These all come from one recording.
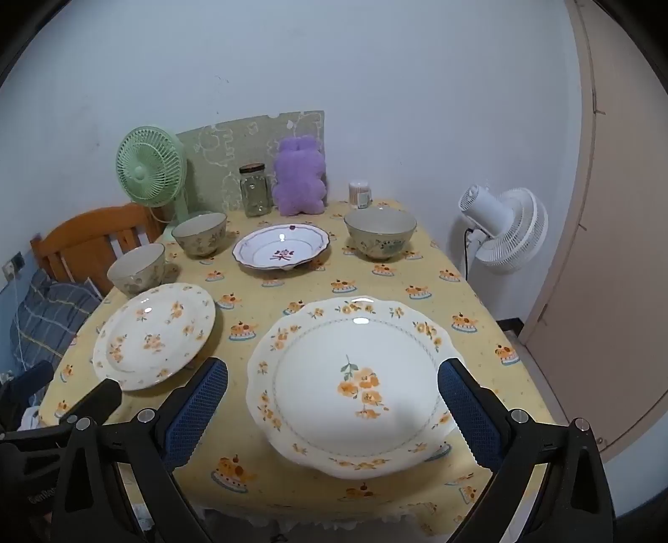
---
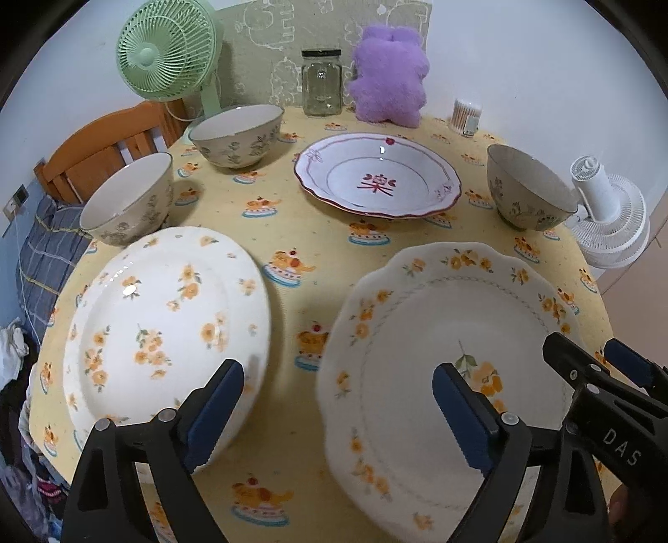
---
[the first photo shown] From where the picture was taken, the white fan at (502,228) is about 623 mm away.
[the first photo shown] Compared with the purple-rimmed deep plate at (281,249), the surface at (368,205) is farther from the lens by 207 mm.
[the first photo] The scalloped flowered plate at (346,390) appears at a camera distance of 239 mm.
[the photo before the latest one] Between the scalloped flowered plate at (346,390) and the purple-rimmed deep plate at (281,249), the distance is 324 mm.
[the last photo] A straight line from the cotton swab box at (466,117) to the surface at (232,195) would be 435 mm long.
